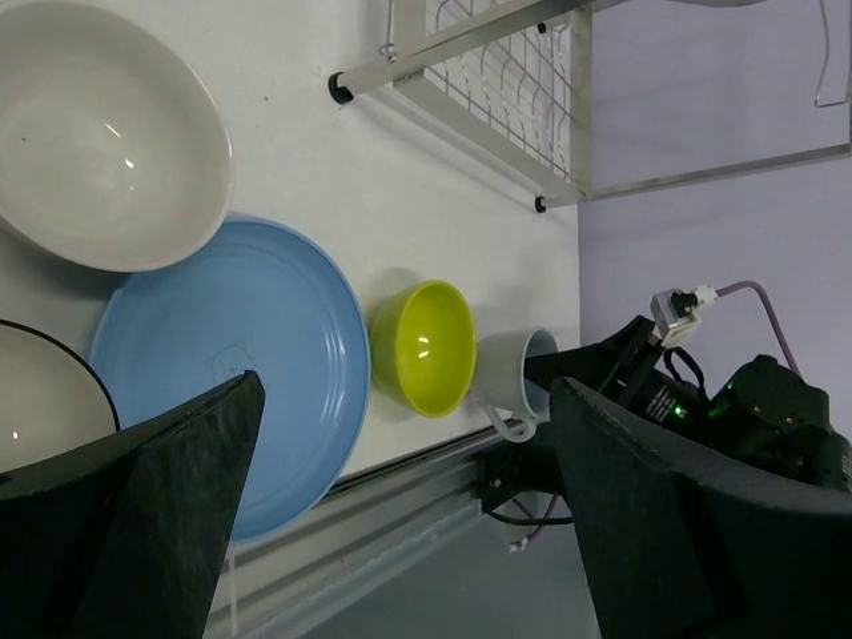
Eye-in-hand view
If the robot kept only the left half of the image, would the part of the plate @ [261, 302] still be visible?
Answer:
yes
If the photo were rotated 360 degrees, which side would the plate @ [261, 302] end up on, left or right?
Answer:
left
